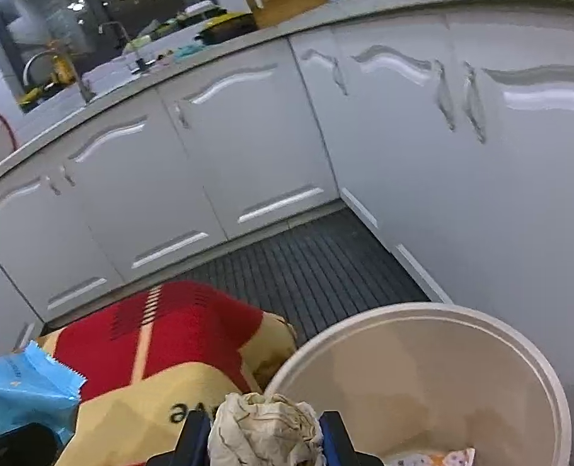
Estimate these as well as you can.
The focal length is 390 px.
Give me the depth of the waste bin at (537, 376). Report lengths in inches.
Estimated at 10.3 in.

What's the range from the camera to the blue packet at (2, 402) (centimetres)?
Roughly 11.1 cm from the viewpoint.

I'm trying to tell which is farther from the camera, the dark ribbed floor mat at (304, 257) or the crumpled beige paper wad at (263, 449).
Farther: the dark ribbed floor mat

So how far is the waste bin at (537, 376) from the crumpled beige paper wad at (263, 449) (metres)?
About 0.285 m apart.

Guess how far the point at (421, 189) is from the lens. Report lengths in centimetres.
74.7 cm from the camera.

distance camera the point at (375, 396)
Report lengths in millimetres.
Looks like 403 mm.

